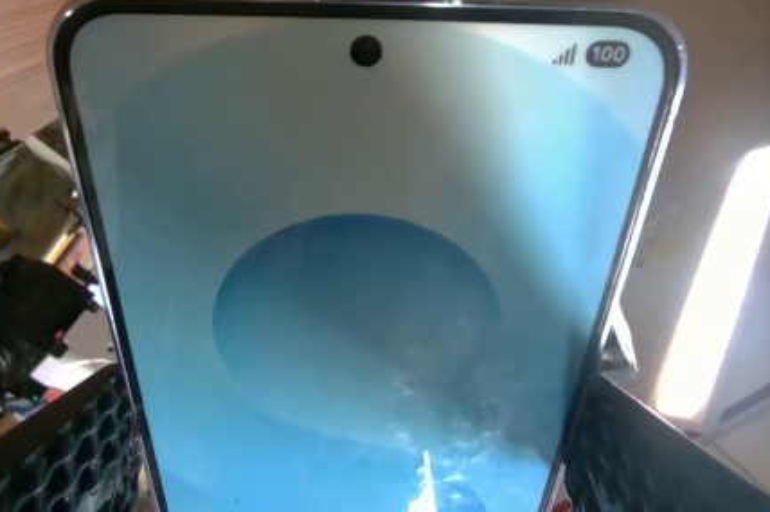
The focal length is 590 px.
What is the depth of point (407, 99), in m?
0.067
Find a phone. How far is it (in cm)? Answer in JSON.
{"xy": [366, 153], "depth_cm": 7.0}
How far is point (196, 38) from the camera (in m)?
0.064
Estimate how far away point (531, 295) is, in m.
0.078
